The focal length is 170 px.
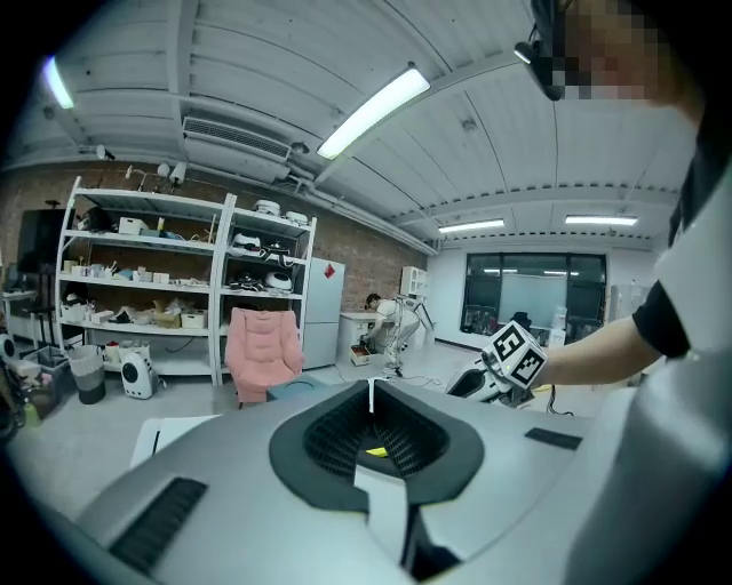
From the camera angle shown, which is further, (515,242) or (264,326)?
(515,242)

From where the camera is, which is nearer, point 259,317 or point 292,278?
point 259,317

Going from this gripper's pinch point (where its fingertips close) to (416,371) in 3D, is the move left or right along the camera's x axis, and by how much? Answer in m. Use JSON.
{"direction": "right", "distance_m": 0.826}

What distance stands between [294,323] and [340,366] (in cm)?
118.9

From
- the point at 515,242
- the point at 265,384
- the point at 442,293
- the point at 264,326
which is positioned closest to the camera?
the point at 265,384

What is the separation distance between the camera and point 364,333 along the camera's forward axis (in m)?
2.873

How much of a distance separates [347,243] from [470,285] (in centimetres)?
351.9

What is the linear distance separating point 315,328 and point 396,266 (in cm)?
263.7

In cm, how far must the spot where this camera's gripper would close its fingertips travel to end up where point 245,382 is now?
138.5

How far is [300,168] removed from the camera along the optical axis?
2003 mm

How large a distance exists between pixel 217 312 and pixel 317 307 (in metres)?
1.160

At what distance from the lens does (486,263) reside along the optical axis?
161.69 inches

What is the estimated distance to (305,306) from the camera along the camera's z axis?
209.8 centimetres

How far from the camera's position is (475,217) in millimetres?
3042

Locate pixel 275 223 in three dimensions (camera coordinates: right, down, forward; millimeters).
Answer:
(-1089, -829, 1802)

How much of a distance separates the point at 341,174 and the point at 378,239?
162.8 centimetres

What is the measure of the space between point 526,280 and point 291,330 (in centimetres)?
499.0

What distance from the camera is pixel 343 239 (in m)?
3.114

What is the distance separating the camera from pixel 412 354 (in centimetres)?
357.5

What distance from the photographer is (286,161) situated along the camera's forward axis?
1.799 meters

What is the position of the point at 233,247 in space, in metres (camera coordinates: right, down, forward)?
(-1.380, -0.481, 1.489)

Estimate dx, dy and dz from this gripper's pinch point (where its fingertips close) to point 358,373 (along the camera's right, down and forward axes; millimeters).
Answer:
(-148, 1101, 2276)

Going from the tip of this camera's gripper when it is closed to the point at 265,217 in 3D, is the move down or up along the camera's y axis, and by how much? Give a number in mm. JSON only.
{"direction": "up", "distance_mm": 907}

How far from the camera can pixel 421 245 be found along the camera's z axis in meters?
4.157

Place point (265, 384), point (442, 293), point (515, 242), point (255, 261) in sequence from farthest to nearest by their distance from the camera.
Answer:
point (442, 293), point (515, 242), point (255, 261), point (265, 384)

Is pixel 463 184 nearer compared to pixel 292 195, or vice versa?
pixel 463 184

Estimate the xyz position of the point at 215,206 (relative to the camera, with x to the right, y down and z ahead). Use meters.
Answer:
(-1.532, -0.885, 1.292)
